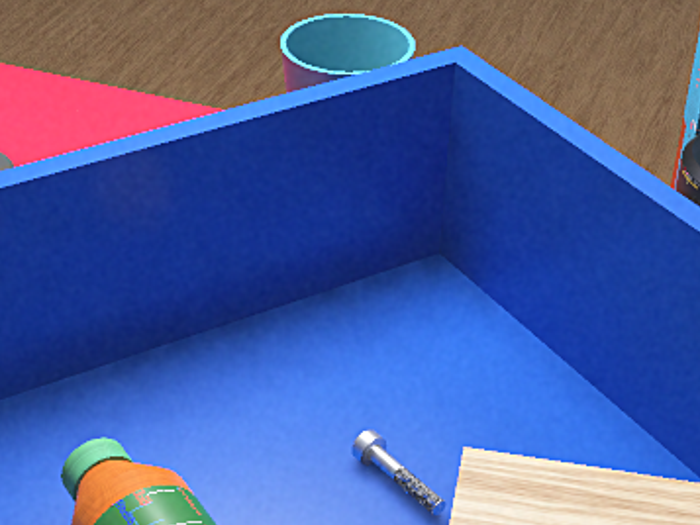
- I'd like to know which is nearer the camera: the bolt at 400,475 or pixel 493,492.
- pixel 493,492
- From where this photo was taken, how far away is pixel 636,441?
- 70.4 cm
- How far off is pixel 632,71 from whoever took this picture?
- 234.9 cm
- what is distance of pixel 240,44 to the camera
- 239.3 cm
